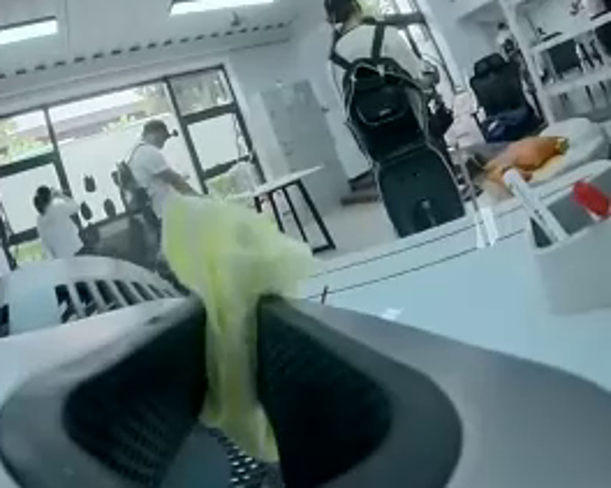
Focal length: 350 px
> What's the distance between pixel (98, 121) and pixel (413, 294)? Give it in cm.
Around 438.8 centimetres, point to point.
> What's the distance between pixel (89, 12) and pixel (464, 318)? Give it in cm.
Around 362.4 centimetres, point to point.
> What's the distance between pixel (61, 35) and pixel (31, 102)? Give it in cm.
Around 110.4 centimetres, point to point.
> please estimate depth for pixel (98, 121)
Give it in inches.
It's 141.8 inches away.
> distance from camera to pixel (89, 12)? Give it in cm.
Roughly 232.8 centimetres.
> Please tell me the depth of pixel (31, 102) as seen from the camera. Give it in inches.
Looks like 121.1 inches.
